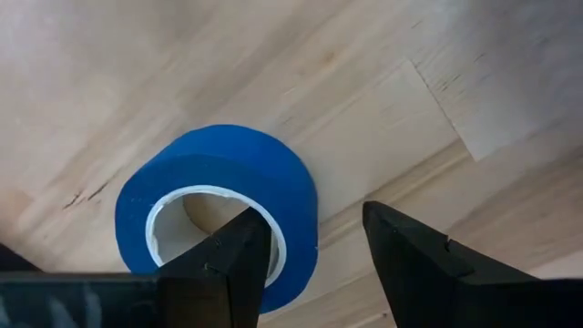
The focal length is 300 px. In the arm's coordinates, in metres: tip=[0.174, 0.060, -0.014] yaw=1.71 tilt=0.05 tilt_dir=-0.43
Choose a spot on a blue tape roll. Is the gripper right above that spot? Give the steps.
Blue tape roll: pixel (219, 173)
Going straight down, the gripper lands at: (321, 218)
Gap right in the picture ≈ -0.029 m
Gap up in the picture ≈ 0.027 m
Picture right, in the arm's axes = (cos(yaw), sin(yaw)) = (cos(1.71), sin(1.71)) = (-0.139, 0.990)
Picture up, in the arm's axes = (-sin(yaw), cos(yaw)) = (-0.990, -0.139)
Move = gap right × picture right + gap up × picture up = -0.029 × (-0.139, 0.990) + 0.027 × (-0.990, -0.139) = (-0.023, -0.032) m
Target = tip + move = (0.174, 0.060) + (-0.023, -0.032) = (0.151, 0.028) m
Length of the move = √((-0.023)² + (-0.032)²) = 0.039 m
Lined up (within 0.02 m)? 0.039 ≥ 0.02, so no
